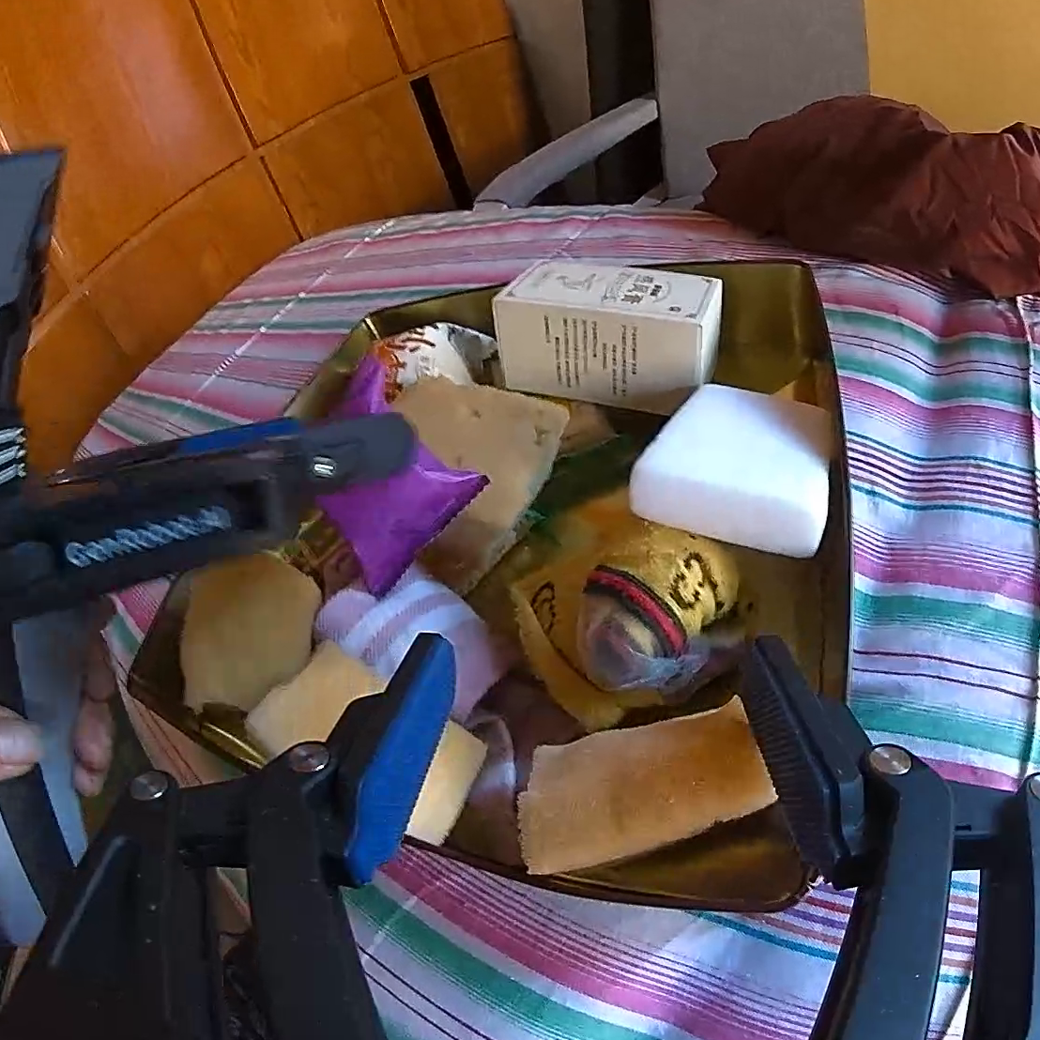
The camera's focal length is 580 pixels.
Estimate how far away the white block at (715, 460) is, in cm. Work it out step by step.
True size ~ 5.7 cm
Endpoints: (650, 444), (829, 489)
Size in pixels = sqrt((829 - 650)**2 + (489 - 444)**2) = 185 px
Depth = focal length * true size / size in pixels = 580 * 5.7 / 185 = 17.9 cm
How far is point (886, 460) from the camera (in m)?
0.238
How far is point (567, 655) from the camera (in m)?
0.167
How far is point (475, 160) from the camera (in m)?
1.150
